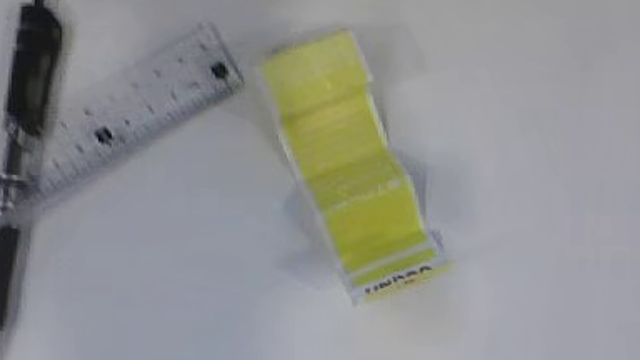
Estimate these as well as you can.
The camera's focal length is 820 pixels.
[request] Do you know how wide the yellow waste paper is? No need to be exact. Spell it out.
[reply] Four centimetres.
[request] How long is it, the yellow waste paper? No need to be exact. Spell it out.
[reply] Ten centimetres.
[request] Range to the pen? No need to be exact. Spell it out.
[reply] Thirty centimetres.
